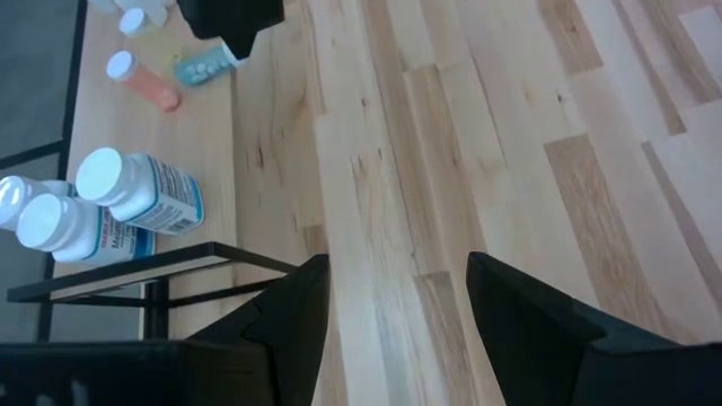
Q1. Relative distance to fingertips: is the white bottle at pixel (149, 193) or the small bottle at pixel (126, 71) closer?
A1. white bottle

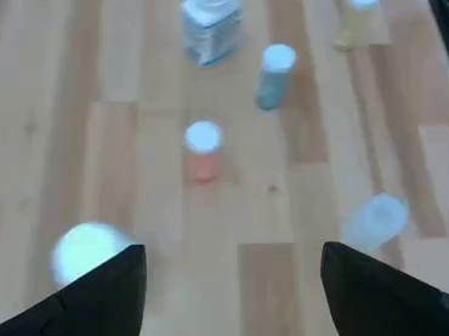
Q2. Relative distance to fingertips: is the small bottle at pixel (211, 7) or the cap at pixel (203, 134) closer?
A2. cap

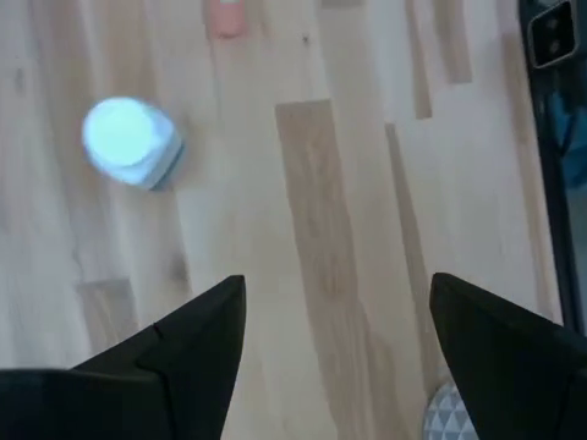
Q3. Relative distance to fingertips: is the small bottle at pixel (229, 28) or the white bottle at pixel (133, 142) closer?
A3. white bottle

